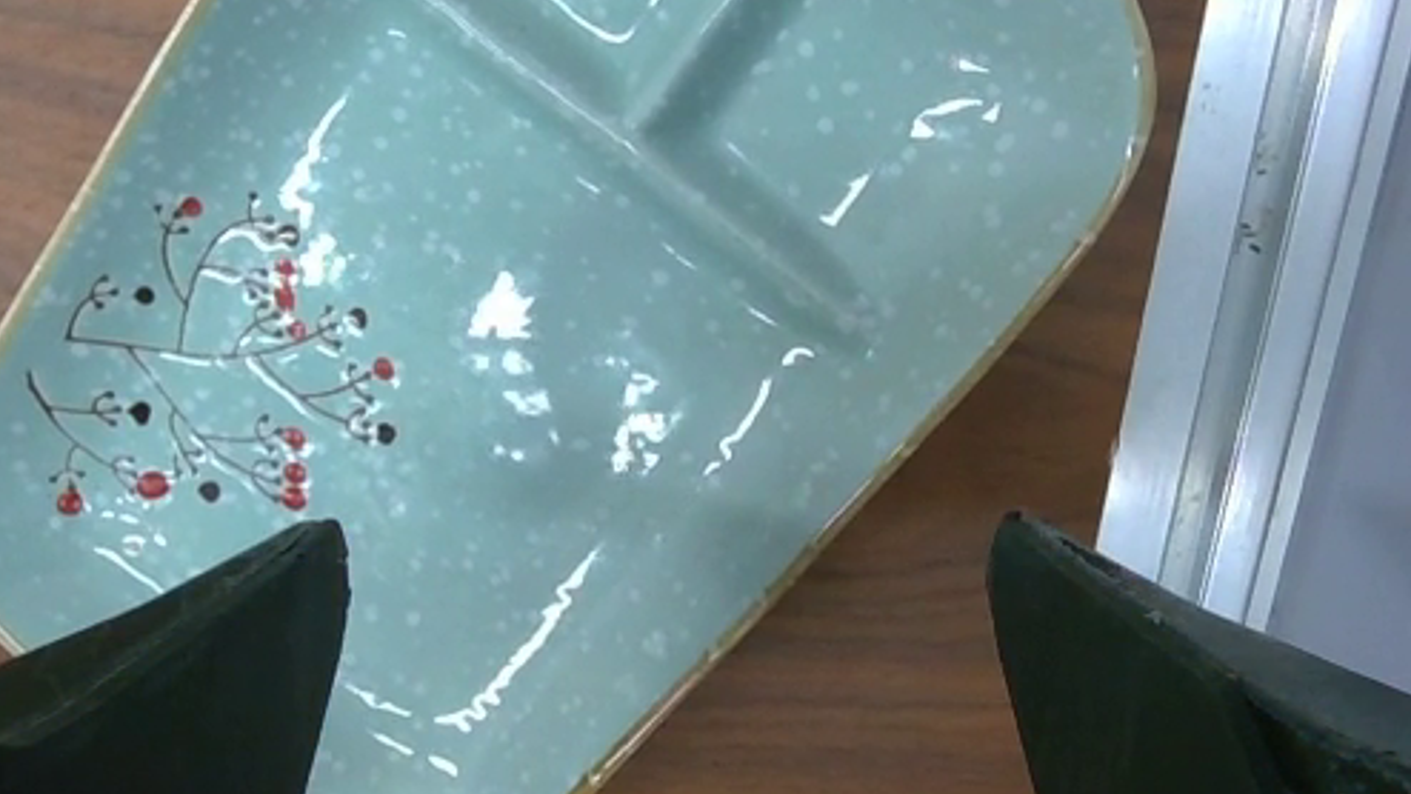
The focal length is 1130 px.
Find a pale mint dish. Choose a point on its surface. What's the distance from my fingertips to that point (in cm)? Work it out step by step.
Where the fingertips would meet: at (663, 544), depth ≈ 14.9 cm
Pale mint dish: at (646, 89), depth ≈ 19.1 cm
Forward = object depth - fingertip depth = 19.1 - 14.9 = 4.2 cm
Right of the fingertips ≈ -0.3 cm
Down from the fingertips ≈ -7.2 cm
Straight-line distance = sqrt(forward^2 + right^2 + down^2) = sqrt(4.2^2 + (-0.3)^2 + (-7.2)^2) = 8.3 cm
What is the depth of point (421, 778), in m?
0.222
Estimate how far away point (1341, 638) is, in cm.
23.8
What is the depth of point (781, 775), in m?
0.236
